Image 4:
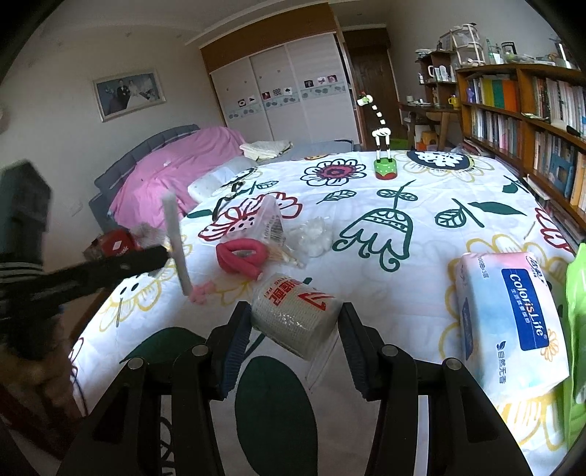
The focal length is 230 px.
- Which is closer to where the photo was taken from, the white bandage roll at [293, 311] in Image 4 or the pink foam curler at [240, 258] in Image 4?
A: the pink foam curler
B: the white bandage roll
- B
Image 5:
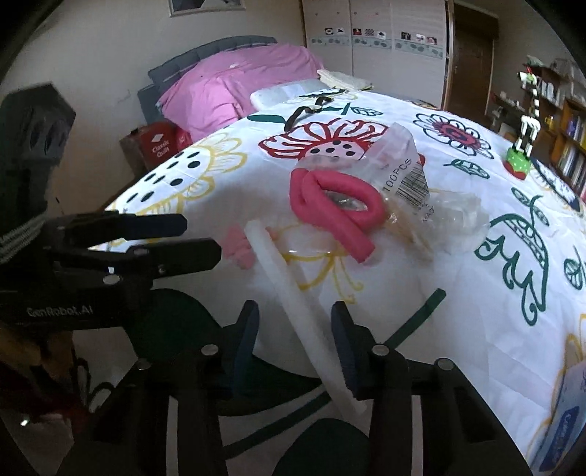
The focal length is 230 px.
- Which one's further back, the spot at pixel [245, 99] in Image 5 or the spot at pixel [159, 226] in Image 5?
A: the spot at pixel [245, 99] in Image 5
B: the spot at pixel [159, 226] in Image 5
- A
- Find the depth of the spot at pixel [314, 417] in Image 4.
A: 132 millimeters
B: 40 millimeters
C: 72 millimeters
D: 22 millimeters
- A
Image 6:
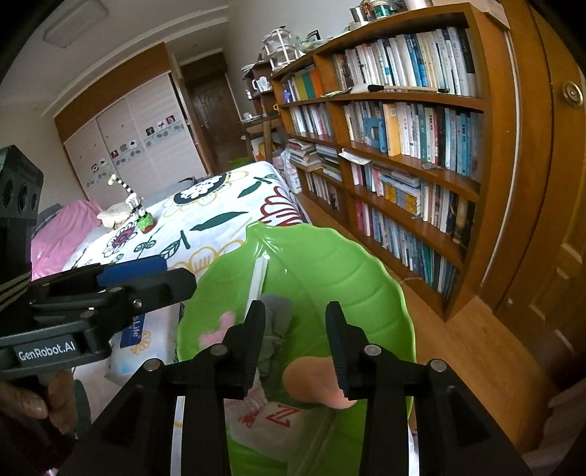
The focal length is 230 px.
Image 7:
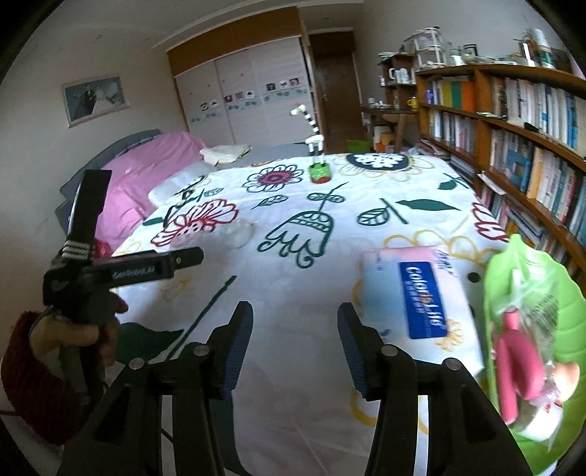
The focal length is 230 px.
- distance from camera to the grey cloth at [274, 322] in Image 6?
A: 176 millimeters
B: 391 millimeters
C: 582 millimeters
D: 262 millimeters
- A
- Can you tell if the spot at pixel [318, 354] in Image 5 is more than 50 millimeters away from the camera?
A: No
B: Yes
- B
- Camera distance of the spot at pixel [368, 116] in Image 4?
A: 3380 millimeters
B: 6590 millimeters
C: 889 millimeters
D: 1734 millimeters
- A
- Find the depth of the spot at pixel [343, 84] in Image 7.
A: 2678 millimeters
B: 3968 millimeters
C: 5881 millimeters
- B
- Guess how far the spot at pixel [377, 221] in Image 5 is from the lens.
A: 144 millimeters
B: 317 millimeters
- A
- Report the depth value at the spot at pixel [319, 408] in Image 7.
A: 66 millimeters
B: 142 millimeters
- B
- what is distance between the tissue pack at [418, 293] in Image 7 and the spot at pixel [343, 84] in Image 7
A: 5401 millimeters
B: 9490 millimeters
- A
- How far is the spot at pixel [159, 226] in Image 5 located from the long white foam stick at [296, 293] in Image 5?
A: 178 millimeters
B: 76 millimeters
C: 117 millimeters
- C
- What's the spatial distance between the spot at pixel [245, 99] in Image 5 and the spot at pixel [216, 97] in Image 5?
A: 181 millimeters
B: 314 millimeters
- A
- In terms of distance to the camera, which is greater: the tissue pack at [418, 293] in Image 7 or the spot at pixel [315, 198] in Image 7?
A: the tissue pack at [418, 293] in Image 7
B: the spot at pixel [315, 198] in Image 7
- B
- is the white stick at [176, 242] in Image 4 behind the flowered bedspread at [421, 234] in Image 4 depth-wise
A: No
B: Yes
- A
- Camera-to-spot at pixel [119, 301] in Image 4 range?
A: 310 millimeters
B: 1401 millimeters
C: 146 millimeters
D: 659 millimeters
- A
